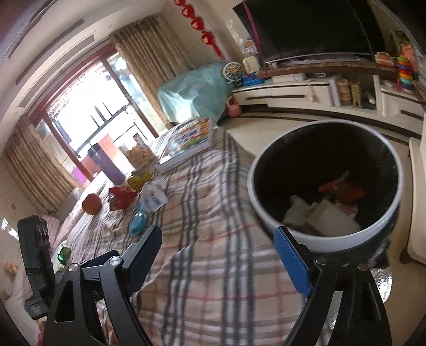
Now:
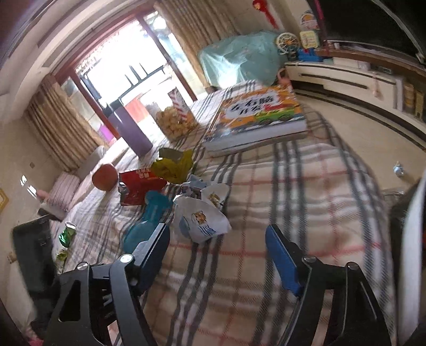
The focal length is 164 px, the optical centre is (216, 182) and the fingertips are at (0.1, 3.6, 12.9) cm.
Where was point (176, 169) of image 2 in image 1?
[141, 181]
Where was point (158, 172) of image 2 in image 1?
[132, 184]
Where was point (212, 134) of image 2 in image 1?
[161, 160]
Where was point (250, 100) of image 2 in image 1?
[184, 135]
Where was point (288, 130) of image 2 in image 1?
[199, 149]
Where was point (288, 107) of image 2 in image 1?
[202, 135]
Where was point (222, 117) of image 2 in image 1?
[167, 149]
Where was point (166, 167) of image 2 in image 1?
[135, 181]
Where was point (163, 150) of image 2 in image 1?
[133, 172]
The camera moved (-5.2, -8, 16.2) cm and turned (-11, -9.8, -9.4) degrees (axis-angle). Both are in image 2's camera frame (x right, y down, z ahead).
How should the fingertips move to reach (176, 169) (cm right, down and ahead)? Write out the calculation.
Same point in image 1: (141, 181)
Lens distortion: small
Corrected for the turn = (141, 181) rotated by (11, 9.8, 9.4) degrees = (175, 140)
Shift in y = 140 - 169 = -29 px
Pixels from centre = 140 - 182 = -42 px
Depth = (focal length * move down - pixels from centre * move ahead) / shift = (164 * (-8) - (-42) * 16.2) / (-29) = (-1312 - (-680.4)) / (-29) = -631.6 / (-29) = 21.8 cm
Right of the camera = (x - centre x) * depth / focal length = (176 - 216) * 21.8 / 164 = -5.3 cm
Down from the camera = (y - centre y) * depth / focal length = (169 - 182) * 21.8 / 164 = -1.7 cm
From the fingertips = (right, down, depth) - fingertips = (-5.3, -1.7, 21.8) - (0.1, 3.6, 12.9) = (-5.4, -5.3, 8.9) cm
Would closing now pinch that exact spot? no
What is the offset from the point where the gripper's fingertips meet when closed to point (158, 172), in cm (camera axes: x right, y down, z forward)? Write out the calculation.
Same point in image 1: (132, 184)
Lens distortion: small
Corrected for the turn = (132, 184) rotated by (11, 9.8, 9.4) degrees = (167, 142)
Shift in y = 142 - 172 = -30 px
Pixels from centre = 142 - 182 = -40 px
Depth = (focal length * move down - pixels from centre * move ahead) / shift = (164 * (-8) - (-40) * 16.2) / (-30) = (-1312 - (-648)) / (-30) = -664 / (-30) = 22.1 cm
Right of the camera ~ -8.1 cm
Down from the camera ~ -1.5 cm
From the fingertips = (right, down, depth) - fingertips = (-8.1, -1.5, 22.1) - (0.1, 3.6, 12.9) = (-8.2, -5.1, 9.2) cm
Would closing now pinch that exact spot? no
